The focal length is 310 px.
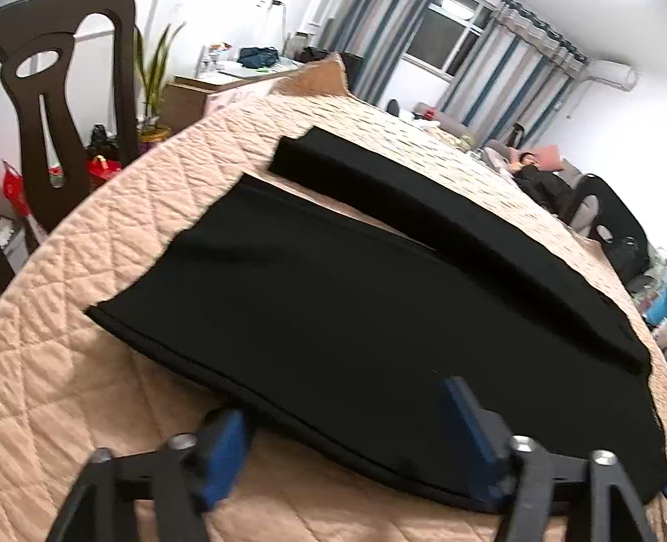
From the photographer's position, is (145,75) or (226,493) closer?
(226,493)

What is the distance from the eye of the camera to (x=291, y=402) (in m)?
0.113

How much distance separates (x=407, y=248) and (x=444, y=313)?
0.193 ft

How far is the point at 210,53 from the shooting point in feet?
4.056

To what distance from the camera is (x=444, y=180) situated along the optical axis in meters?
0.383

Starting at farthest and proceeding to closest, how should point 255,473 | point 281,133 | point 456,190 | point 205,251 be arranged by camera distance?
point 456,190 → point 281,133 → point 205,251 → point 255,473

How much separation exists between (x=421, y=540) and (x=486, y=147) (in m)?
3.738

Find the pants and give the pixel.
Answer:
(355, 314)

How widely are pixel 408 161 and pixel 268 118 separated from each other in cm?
18.4

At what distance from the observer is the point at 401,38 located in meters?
3.035

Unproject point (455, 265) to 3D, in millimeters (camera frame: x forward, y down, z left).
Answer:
(233, -5, -97)

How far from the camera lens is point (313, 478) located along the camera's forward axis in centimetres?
9.8

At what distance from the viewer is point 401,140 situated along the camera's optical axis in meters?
0.433

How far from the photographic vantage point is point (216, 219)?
17.4 cm

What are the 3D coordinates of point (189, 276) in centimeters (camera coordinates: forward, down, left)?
(14.1, 0.1, 7.1)

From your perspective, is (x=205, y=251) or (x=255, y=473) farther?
(x=205, y=251)

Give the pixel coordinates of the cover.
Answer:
(53,314)

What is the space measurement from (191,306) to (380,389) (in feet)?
0.310

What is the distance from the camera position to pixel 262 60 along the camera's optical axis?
1722 mm
